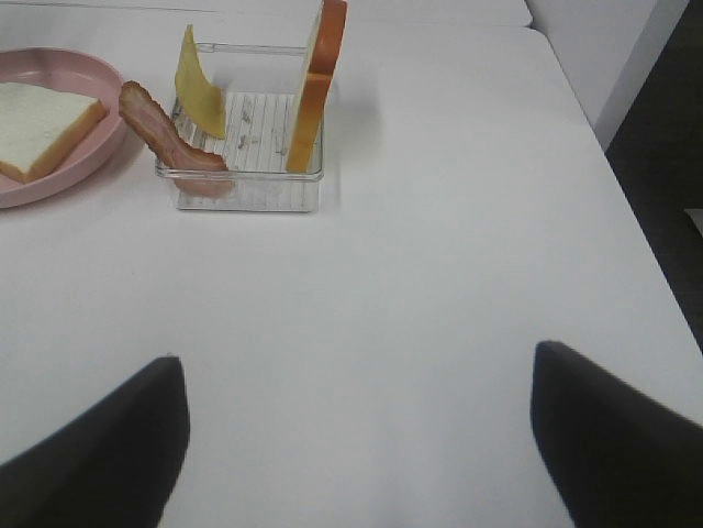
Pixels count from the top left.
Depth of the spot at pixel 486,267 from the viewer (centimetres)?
44.2
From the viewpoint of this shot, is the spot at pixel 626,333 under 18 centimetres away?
Nope
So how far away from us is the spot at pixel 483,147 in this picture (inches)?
21.2
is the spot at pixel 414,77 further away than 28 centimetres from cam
Yep
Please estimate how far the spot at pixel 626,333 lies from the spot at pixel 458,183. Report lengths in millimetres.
187
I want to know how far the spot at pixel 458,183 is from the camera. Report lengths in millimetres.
505
